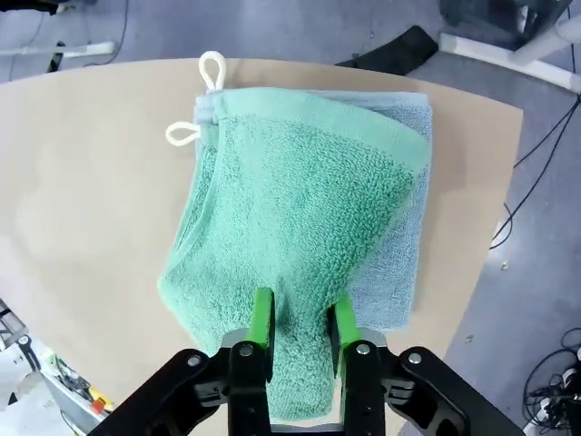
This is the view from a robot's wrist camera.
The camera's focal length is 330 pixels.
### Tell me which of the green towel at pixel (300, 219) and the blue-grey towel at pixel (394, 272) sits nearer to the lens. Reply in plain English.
The green towel, it seems.

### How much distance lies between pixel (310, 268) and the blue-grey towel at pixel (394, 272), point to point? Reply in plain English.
That's roughly 8.8cm.

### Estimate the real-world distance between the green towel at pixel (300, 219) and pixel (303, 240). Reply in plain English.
They're about 1.1cm apart.

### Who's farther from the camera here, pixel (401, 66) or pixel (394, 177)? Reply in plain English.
Pixel (401, 66), it's more distant.

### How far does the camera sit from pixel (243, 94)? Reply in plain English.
I'd say 19.6cm.

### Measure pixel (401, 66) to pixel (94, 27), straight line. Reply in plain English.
I get 159.4cm.

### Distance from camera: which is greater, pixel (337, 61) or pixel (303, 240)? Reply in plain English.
I think pixel (337, 61).

